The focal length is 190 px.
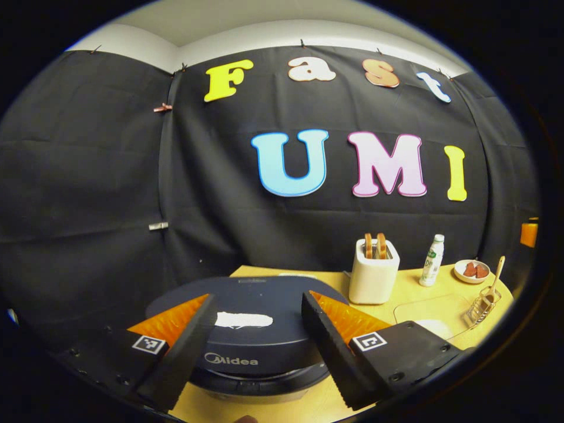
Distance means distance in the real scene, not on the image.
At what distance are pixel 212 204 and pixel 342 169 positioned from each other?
1.974ft

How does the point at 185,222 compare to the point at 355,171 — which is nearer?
the point at 355,171

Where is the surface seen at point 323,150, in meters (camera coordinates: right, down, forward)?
(0.180, -0.288, 0.739)

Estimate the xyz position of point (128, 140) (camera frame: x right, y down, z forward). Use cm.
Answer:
(-70.6, -39.5, 59.9)

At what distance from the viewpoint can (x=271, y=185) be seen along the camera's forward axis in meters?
0.790

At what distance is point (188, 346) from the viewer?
0.064m

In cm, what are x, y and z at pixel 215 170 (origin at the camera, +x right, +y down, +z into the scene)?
(-30.7, -21.9, 81.6)

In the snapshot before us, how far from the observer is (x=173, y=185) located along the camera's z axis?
85.5 centimetres

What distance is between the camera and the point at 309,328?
0.373 ft

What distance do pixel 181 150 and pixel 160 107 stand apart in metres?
0.366

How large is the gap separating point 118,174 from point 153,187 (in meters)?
0.215

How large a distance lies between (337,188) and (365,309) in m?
0.531

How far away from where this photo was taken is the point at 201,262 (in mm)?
891

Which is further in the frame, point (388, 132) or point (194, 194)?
point (194, 194)

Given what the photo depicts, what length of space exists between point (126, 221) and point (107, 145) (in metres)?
0.411

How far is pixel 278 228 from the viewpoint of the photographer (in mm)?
814

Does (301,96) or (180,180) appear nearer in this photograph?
(301,96)

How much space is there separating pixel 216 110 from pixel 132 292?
1104 millimetres

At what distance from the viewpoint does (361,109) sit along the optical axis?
2.233 ft

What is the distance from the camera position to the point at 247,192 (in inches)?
31.96

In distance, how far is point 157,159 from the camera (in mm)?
790
